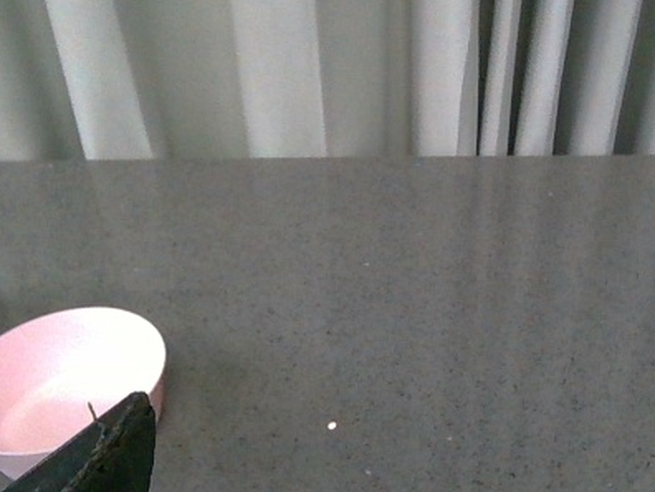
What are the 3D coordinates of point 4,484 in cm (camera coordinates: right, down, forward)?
(-18.2, 13.4, 37.8)

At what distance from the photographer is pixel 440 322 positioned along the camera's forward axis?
0.487 metres

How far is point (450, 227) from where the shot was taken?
610 mm

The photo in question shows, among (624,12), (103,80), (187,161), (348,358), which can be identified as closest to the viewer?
(348,358)

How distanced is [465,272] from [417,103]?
0.241m

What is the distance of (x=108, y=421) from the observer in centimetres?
9.0

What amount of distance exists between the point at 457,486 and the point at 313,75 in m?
0.456

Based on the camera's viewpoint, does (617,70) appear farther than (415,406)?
Yes

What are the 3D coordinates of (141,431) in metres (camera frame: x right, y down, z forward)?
(-0.026, 0.026, 0.095)

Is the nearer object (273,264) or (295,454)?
(295,454)

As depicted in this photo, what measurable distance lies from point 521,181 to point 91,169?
47.2 centimetres

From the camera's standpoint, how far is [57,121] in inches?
30.84

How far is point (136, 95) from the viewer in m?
0.719

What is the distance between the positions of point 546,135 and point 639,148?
12.3cm

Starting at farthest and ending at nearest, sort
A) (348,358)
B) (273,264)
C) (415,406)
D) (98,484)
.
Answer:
1. (273,264)
2. (348,358)
3. (415,406)
4. (98,484)

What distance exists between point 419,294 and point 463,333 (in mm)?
58

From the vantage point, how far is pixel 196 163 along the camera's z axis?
0.760 metres

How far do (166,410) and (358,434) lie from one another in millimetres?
123

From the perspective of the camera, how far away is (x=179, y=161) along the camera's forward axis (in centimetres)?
76.6

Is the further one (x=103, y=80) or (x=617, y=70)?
(x=103, y=80)

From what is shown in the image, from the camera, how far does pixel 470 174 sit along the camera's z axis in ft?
2.336

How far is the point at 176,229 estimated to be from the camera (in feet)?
2.045

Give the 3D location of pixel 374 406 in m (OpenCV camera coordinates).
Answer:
(0.030, 0.102, 0.414)
